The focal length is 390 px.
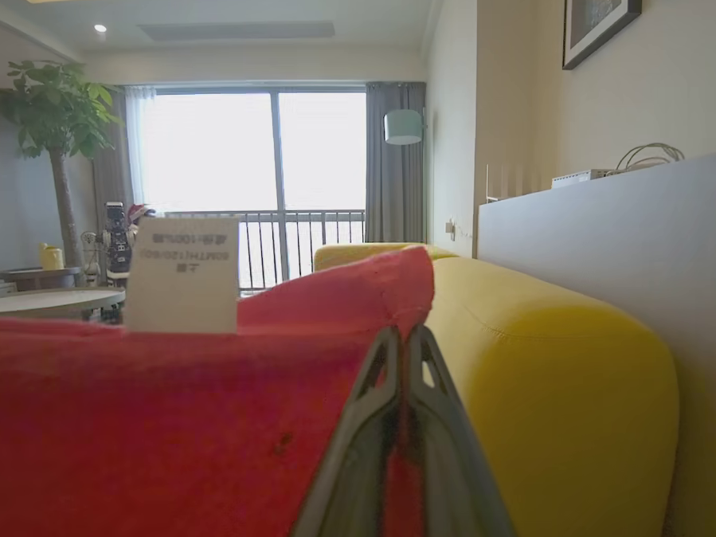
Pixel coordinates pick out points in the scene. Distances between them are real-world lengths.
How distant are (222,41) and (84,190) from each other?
67.98 inches

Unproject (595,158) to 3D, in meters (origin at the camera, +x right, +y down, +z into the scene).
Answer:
(0.788, -0.367, 1.259)

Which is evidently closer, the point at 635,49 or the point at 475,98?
the point at 635,49

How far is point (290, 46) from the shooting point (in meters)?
3.720

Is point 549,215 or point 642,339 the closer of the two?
point 642,339

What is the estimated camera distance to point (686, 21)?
0.871 meters

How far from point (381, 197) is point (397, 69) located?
44.82 inches

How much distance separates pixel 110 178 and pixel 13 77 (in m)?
0.990

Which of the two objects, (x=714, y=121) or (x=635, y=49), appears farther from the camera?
(x=635, y=49)

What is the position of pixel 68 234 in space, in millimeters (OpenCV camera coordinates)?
(-2221, -253, 3257)

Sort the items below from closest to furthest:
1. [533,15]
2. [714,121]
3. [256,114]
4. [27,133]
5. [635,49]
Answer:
[714,121] → [635,49] → [533,15] → [27,133] → [256,114]

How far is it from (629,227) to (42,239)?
384.4cm

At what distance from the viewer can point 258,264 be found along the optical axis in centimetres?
412.6

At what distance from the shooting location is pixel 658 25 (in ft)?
3.185

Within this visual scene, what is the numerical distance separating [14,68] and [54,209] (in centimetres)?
98.9

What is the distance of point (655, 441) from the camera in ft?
1.504

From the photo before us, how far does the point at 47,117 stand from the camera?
9.887 feet

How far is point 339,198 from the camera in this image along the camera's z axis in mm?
4019

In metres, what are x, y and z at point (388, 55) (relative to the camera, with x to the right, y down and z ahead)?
(0.281, -1.904, 3.667)

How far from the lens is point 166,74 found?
381.3 cm

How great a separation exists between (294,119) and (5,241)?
2471mm

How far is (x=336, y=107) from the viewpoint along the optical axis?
13.010 ft

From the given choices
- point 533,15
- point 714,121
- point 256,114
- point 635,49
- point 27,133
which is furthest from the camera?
point 256,114
